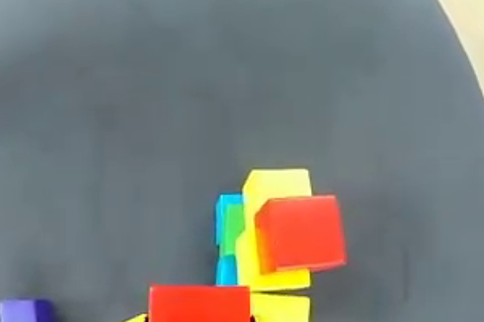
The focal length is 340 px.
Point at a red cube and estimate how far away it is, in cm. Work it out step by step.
Position in the image: (300, 235)
Edge pixels: (297, 196), (303, 267)
Apparent size = √((303 − 297)² + (267 − 196)²) = 71 px
Real size ≈ 2.9 cm
Distance from the camera = focal length × real size / apparent size = 340 × 2.9 / 71 = 13.9 cm
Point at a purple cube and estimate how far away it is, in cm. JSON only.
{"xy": [28, 319], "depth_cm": 18.9}
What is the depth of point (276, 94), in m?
0.29
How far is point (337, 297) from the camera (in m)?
0.24
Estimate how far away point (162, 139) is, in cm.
27.1
